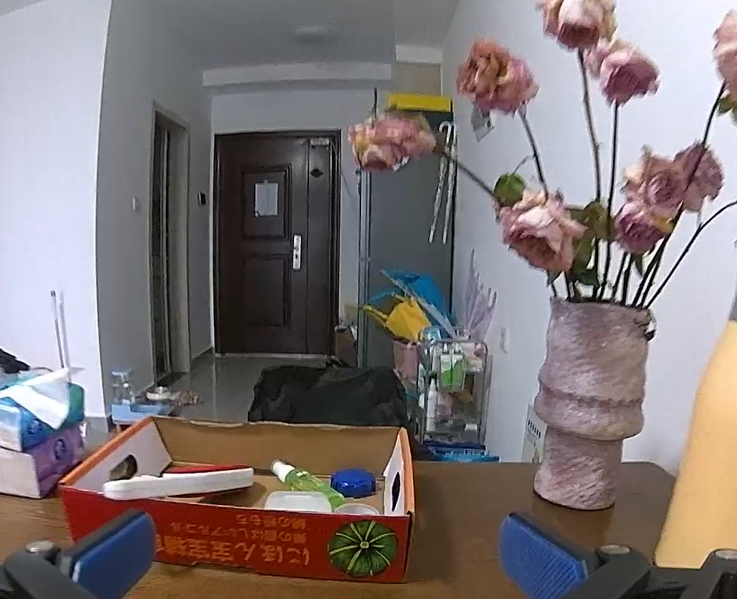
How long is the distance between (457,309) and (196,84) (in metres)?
3.094

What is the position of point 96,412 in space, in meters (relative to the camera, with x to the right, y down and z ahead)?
(-1.565, 0.610, 2.721)

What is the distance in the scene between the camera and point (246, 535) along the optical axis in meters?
0.406

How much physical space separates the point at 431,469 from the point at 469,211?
85.90 inches

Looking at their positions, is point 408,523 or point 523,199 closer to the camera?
point 408,523

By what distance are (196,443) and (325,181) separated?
436.0cm

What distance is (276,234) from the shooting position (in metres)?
4.829

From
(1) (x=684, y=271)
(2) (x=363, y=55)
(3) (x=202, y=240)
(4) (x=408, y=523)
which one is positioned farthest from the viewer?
(3) (x=202, y=240)

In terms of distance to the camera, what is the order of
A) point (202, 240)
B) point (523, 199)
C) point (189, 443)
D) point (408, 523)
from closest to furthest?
point (408, 523)
point (523, 199)
point (189, 443)
point (202, 240)

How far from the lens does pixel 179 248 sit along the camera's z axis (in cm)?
407.7

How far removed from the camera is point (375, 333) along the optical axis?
3150mm

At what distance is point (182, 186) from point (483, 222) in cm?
270.8

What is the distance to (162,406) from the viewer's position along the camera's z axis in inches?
115.27

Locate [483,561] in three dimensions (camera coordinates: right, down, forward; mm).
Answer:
(113, 244, 452)

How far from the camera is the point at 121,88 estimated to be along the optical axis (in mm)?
2809

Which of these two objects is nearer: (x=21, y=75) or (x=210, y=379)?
(x=21, y=75)

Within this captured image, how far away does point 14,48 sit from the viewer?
2471 millimetres

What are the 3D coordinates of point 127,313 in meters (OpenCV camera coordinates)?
(-1.495, 0.047, 3.083)

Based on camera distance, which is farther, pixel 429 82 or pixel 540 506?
pixel 429 82

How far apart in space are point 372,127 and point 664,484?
590mm

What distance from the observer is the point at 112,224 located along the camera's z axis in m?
2.840

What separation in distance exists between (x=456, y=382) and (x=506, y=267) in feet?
1.594

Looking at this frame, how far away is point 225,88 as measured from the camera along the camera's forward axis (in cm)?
452.1
